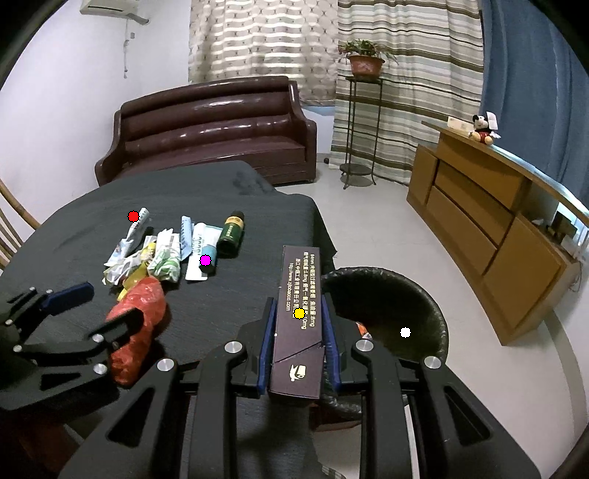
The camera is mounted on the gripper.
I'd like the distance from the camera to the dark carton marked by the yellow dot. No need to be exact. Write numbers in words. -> ten centimetres
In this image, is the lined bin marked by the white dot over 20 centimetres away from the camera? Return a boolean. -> true
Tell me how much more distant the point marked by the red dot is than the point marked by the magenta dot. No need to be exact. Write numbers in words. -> ten centimetres
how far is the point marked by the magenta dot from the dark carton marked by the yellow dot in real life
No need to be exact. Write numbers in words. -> fifteen centimetres
